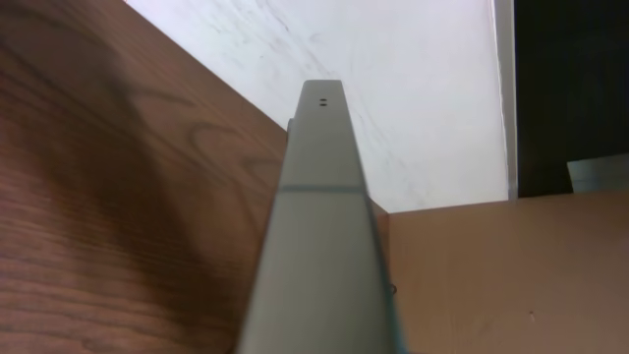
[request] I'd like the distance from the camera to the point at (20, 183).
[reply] 9.9 inches
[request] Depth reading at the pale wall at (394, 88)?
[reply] 19.0 inches
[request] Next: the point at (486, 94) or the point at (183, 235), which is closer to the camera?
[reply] the point at (183, 235)
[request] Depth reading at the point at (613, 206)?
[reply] 31.3 inches
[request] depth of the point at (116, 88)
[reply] 13.0 inches
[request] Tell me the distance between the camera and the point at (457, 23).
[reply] 14.5 inches
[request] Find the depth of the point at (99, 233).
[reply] 11.7 inches
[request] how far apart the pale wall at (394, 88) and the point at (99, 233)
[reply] 16.4 inches
